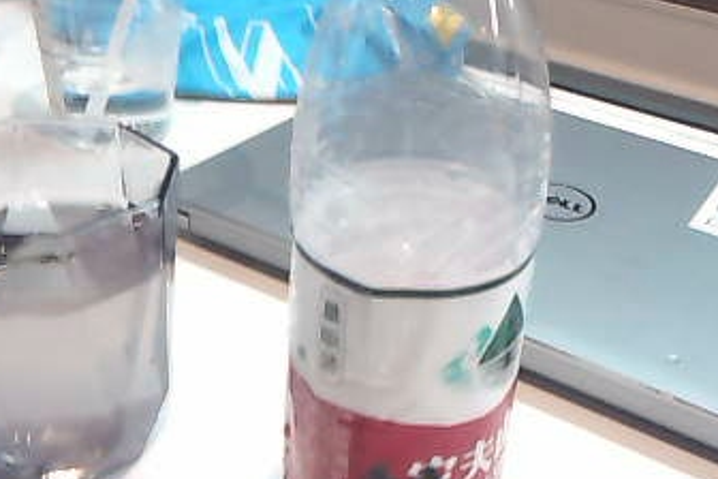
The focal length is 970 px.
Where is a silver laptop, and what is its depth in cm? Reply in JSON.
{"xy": [710, 302], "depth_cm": 42.0}
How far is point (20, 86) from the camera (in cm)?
58.4
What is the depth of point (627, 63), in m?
0.747
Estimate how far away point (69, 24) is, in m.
0.487
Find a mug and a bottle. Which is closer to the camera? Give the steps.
Mug: pixel (7, 287), depth ≈ 26.4 cm
Bottle: pixel (422, 155), depth ≈ 20.8 cm
Compare the depths: 20.8 < 26.4
Closer to the camera: bottle
